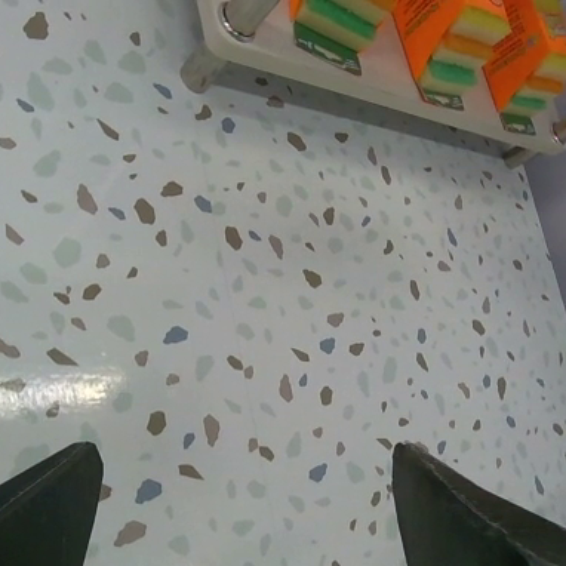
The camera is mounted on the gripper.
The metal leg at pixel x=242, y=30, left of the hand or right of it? left
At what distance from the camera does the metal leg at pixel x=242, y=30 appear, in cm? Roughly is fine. ~39 centimetres
